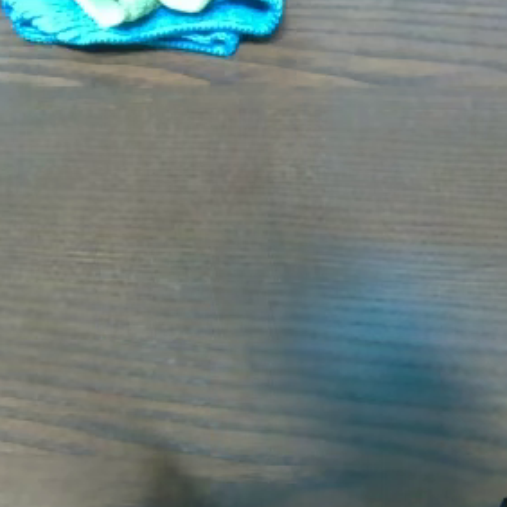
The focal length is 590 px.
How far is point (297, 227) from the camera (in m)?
0.230
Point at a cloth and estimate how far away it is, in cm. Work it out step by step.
Pixel: (53, 20)
Endpoints: (13, 25), (277, 25)
Apparent size = 277 - 13 = 264 px
Real size: about 13.0 cm
Depth = focal length * real size / apparent size = 590 * 13.0 / 264 = 29.1 cm
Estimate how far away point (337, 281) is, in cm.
21.6
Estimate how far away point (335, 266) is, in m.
0.220
